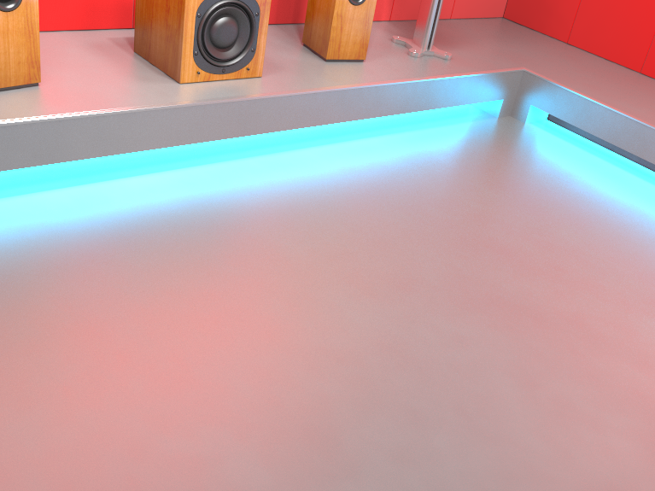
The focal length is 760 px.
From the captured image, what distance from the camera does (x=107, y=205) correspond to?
2433 mm

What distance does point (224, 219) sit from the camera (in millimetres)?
2480

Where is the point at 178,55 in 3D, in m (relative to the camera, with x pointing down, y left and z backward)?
(-0.67, 0.52, -2.72)

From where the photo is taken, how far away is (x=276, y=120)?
9.48 feet

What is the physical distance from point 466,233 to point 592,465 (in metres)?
1.08

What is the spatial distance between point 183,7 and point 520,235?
4.69 ft

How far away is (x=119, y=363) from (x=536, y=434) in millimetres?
1019

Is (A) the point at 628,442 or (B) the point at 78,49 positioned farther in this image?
(B) the point at 78,49

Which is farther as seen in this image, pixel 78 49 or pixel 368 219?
pixel 78 49

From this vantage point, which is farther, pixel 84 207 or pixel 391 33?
pixel 391 33

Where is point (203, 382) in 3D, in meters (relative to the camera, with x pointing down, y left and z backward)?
(0.32, 0.29, -1.80)

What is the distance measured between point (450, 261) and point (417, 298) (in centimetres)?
28

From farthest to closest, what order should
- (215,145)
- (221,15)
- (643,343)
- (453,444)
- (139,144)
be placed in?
1. (215,145)
2. (221,15)
3. (139,144)
4. (643,343)
5. (453,444)

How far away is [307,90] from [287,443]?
163cm

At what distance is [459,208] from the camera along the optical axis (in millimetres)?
2840

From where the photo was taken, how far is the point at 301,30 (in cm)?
365

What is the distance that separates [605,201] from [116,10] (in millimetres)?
2163

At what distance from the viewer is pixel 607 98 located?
141 inches

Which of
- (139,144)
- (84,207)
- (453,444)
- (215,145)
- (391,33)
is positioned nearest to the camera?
(453,444)

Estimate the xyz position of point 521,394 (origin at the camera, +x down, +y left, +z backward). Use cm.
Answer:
(39, -51, -195)

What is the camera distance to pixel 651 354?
2.20 metres

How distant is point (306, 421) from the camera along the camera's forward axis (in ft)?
5.71

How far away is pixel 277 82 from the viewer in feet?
9.68
